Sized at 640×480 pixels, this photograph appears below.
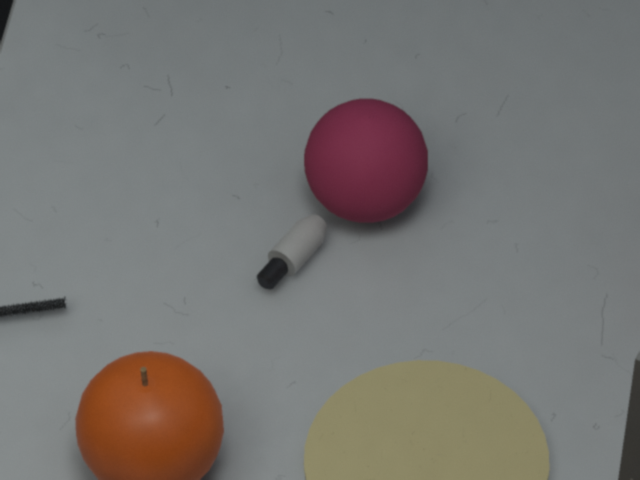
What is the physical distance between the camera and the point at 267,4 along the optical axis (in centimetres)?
122.6

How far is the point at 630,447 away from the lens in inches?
33.49

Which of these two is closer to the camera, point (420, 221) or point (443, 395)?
point (443, 395)

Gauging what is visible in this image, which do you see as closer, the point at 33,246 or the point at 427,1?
the point at 33,246

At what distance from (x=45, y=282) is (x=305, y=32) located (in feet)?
0.644

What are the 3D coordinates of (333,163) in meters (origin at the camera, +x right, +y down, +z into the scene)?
(0.006, -0.034, 1.095)

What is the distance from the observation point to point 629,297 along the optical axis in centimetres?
110.3

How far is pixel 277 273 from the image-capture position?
1100mm

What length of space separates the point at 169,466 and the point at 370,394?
108mm

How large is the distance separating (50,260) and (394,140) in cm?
16.7

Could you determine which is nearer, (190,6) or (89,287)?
(89,287)

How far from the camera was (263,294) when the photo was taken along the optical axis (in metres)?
1.106

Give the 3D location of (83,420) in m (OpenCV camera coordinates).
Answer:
(-0.097, 0.074, 1.010)

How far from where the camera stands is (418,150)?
1.104 m

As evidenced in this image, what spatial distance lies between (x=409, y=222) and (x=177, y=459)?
0.192 m

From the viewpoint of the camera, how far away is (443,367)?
1074mm

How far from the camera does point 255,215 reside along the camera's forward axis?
44.75 inches
